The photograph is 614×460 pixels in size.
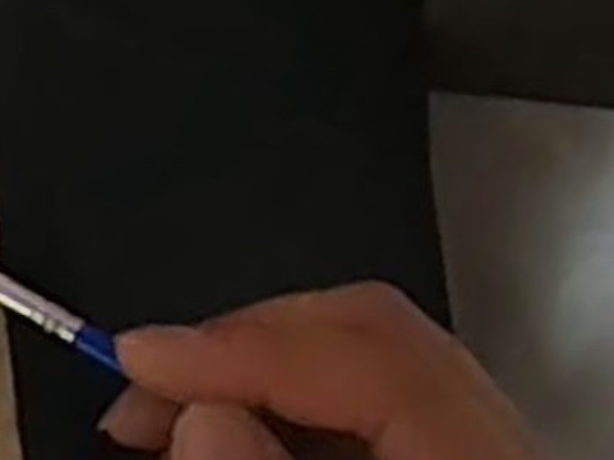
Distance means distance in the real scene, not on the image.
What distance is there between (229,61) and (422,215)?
0.347ft

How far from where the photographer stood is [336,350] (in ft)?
0.730

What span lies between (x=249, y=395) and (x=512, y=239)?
34.2cm

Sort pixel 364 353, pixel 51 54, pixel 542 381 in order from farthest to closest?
1. pixel 51 54
2. pixel 542 381
3. pixel 364 353

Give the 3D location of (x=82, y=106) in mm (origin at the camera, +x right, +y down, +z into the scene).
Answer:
(-96, -53, 600)

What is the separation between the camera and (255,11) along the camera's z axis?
58.4cm

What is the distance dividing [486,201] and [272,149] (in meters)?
0.095

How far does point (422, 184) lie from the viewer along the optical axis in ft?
1.855

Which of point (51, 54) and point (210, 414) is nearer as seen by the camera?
point (210, 414)

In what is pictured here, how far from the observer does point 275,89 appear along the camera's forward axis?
0.583 metres

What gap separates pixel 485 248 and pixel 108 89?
0.176 metres

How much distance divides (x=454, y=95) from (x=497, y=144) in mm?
27

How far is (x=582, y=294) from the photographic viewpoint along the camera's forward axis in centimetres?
53.9

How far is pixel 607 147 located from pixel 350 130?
108mm

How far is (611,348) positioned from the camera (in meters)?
0.533

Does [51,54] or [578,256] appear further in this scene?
[51,54]

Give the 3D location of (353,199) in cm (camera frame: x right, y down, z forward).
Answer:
(2.0, -1.3, 57.4)

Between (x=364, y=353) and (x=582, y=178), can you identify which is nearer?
(x=364, y=353)

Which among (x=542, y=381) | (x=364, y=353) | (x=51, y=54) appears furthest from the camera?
(x=51, y=54)

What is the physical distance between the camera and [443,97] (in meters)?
0.562

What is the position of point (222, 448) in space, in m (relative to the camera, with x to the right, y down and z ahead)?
(-0.014, 0.035, 0.222)

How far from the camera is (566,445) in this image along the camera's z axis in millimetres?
534

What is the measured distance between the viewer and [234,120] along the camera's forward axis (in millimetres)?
588
